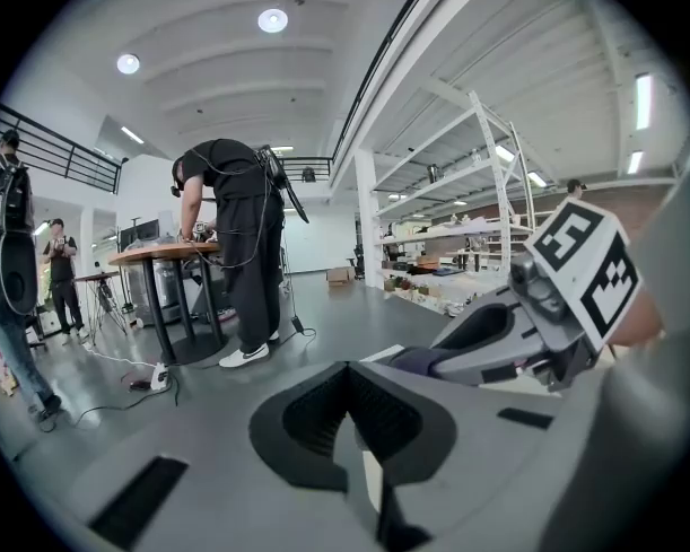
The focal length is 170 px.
Seen from the camera, which is farther off, the spot at (319,341) or the spot at (386,148)?
Answer:
The spot at (386,148), by depth.
Seen from the camera, which is farther off, the spot at (323,187) or the spot at (227,317)?
Answer:
The spot at (323,187), by depth.
Seen from the camera, which is farther off, the spot at (220,174) or the spot at (204,303)?
Answer:
The spot at (204,303), by depth.
depth of the spot at (463,324)
Answer:
The spot at (463,324) sits about 0.15m away.
Now find how far the spot at (323,187) is from the spot at (386,148).
Answer:
Around 2.37m, point to point.
